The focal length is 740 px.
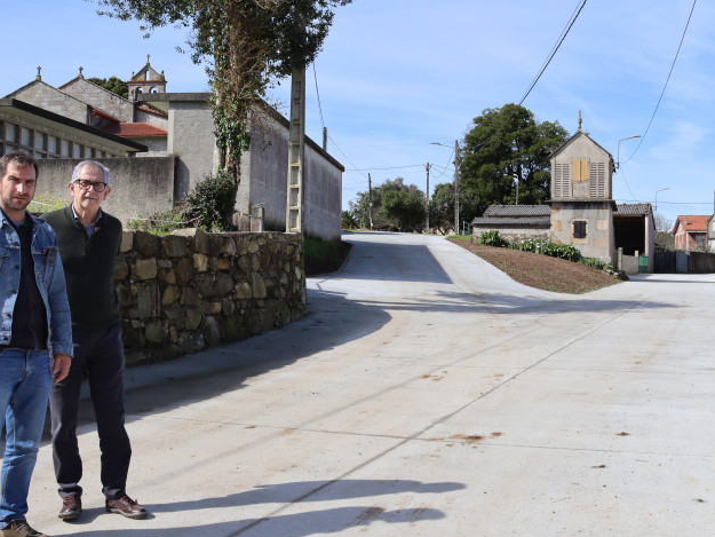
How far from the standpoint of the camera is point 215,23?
50.7 feet

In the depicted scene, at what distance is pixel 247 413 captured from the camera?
666cm

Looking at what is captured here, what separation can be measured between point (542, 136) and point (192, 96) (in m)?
49.4

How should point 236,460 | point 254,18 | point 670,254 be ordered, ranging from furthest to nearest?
point 670,254 > point 254,18 > point 236,460

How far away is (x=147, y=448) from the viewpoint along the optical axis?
546cm

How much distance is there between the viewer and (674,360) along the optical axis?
9883 millimetres

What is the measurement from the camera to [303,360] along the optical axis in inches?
386

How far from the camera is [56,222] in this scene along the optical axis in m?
4.02

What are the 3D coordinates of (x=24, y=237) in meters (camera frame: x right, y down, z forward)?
(-1.61, -0.15, 3.61)

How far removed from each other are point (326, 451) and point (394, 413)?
4.65ft

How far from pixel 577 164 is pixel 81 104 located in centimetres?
2732

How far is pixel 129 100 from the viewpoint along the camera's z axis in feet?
134

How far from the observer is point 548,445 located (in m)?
5.55

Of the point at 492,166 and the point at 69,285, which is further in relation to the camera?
the point at 492,166

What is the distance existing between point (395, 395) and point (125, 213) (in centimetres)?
1309

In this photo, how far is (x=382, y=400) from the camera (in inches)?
289

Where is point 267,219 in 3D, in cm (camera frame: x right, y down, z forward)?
(-268, -147, 2199)

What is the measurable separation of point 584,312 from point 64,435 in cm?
1508

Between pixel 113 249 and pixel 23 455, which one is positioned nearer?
pixel 23 455

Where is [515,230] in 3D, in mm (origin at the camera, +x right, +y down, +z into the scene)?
(10117, -2425, 47199)

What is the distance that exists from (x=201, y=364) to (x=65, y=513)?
5.34m

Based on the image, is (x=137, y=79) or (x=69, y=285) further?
(x=137, y=79)

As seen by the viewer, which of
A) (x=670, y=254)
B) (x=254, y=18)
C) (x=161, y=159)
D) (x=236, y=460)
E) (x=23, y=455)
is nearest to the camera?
(x=23, y=455)
